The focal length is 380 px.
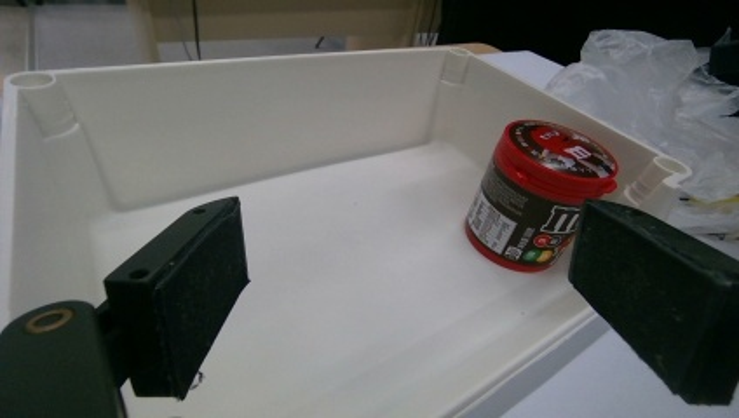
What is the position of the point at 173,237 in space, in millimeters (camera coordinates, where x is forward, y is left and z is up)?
(79, 41, -6)

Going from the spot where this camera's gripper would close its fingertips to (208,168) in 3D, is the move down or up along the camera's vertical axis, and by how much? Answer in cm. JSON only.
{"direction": "up", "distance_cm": 3.4}

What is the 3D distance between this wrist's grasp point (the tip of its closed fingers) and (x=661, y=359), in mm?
66

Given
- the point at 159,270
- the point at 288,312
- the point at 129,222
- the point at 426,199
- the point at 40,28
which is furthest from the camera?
the point at 40,28

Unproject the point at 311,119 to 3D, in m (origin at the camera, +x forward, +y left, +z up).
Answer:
(0.269, 0.042, 0.064)

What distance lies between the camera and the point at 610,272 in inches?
3.26

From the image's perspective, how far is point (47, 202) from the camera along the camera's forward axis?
0.151 metres

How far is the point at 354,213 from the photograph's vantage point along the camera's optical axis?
25.7cm

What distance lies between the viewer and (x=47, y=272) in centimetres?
12.5

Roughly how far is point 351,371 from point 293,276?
62 mm

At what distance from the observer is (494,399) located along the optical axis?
0.165 metres

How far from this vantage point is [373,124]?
0.302 meters

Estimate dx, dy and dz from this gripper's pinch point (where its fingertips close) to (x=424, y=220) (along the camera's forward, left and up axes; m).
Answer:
(0.148, -0.028, 0.000)

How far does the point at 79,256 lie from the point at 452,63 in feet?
0.916

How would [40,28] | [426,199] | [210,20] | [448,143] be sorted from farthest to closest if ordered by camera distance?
[40,28] → [210,20] → [448,143] → [426,199]

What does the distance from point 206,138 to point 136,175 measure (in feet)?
0.148

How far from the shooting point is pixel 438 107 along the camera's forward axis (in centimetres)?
32.7

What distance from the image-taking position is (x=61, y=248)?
0.487 ft

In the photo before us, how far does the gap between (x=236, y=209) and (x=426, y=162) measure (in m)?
0.239

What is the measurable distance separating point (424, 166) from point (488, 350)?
0.534ft

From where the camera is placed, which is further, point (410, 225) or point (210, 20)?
point (210, 20)

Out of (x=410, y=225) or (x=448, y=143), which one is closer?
(x=410, y=225)

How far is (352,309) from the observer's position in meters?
0.200

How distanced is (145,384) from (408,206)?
0.710 ft

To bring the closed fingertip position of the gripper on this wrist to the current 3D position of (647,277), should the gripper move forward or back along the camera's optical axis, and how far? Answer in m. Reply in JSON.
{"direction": "back", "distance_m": 0.040}

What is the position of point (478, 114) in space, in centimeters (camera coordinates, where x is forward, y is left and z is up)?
(30.7, -8.8, 7.7)

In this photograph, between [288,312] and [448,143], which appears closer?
[288,312]
